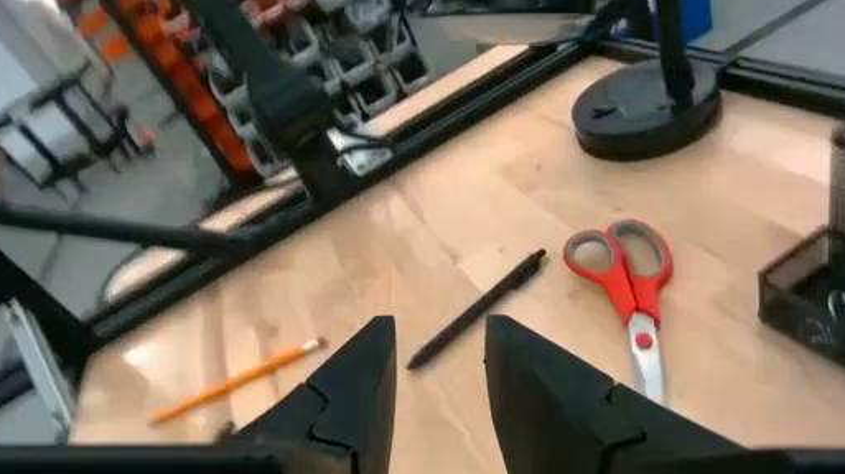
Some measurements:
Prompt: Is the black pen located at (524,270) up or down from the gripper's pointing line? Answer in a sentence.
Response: To aim directly at the black pen located at (524,270), the end effector must shift, in its own frame, down.

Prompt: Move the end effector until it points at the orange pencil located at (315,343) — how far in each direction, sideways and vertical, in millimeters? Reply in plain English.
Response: Needs 74 mm left and 191 mm down to point at the orange pencil located at (315,343).

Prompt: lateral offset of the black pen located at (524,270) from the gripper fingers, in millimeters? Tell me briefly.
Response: Estimate: 99 mm right.

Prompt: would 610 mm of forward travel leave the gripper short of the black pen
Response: No

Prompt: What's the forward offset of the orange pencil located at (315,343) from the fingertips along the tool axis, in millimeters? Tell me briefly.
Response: About 319 mm.

